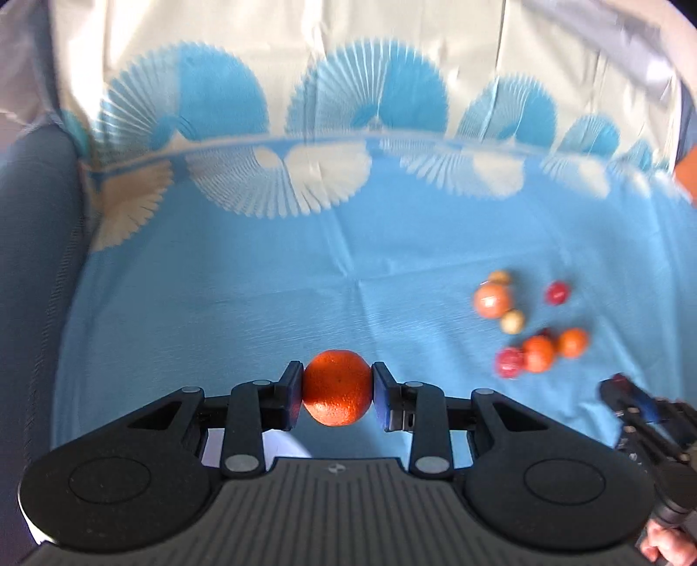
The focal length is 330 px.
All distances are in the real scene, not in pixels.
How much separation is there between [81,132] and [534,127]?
80.2 centimetres

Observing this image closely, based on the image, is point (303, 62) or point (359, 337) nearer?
point (359, 337)

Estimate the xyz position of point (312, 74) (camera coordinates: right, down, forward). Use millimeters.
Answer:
(-38, -305, 384)

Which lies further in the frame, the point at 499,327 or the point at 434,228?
the point at 434,228

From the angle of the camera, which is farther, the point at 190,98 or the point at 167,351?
the point at 190,98

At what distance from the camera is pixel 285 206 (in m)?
0.397

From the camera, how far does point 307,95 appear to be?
0.403 m

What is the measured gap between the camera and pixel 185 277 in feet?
1.076

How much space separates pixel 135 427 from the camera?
0.069m

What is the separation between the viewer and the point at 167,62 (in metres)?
0.304

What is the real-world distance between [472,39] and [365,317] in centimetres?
48.2

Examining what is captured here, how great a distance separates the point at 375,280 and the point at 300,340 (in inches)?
4.06

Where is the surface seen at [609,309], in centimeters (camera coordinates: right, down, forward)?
(37.3, 2.5, 33.3)

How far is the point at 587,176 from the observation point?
51.2 centimetres

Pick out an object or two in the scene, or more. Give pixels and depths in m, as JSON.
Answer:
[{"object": "bright orange mandarin", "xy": [337, 387], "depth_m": 0.128}, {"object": "blue cloth", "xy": [261, 296], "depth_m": 0.323}]

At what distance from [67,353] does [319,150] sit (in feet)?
1.417

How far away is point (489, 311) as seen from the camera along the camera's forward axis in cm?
30.7

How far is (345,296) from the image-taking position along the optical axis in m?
0.329
